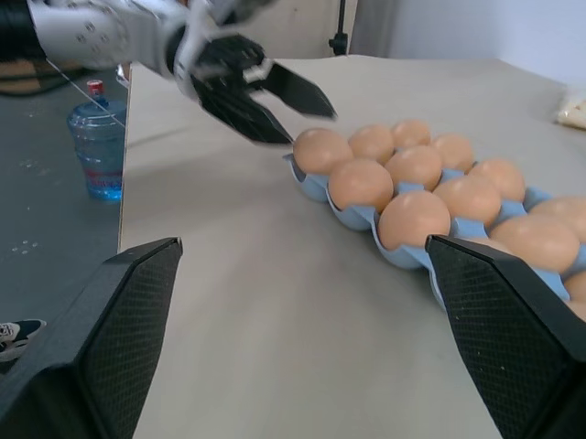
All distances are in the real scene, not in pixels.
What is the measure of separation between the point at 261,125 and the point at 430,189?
140 millimetres

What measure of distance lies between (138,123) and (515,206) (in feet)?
1.249

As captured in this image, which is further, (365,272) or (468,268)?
(365,272)

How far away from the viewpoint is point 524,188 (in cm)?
27.9

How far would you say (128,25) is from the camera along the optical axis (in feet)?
0.914

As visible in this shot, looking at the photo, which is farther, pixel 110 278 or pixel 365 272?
pixel 365 272

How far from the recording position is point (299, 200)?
12.06 inches

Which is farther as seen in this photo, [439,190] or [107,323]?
[439,190]

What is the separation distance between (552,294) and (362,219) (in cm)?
18.4

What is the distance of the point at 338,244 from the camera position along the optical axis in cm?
26.3

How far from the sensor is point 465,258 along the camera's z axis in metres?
0.084

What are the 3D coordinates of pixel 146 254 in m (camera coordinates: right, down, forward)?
(-0.032, 0.008, 0.081)

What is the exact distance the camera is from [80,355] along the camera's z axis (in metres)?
0.054

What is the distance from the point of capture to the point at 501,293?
70 mm

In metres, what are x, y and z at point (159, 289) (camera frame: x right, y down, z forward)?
(-0.030, 0.017, 0.086)

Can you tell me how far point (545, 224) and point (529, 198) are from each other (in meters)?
0.059

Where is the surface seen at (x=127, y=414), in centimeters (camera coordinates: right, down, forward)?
(-3.0, 3.7, 6.7)

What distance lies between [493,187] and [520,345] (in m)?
0.221

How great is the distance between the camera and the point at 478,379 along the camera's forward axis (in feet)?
0.251

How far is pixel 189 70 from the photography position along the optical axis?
0.870 feet
